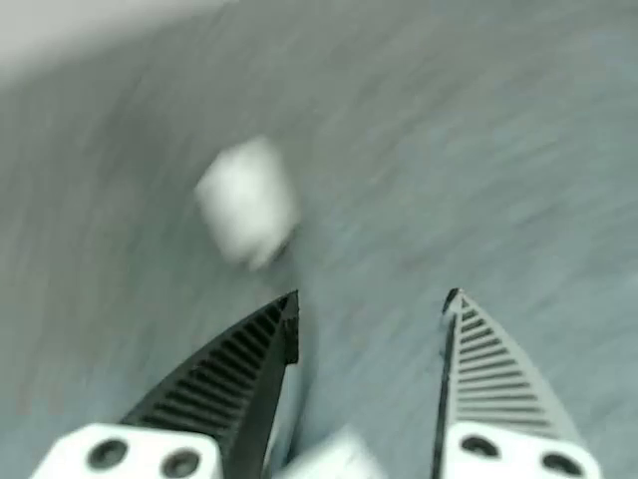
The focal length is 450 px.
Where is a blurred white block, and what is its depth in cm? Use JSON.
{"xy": [246, 200], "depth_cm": 22.1}
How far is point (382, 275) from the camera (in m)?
0.216
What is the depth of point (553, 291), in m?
0.194
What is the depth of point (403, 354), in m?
0.208
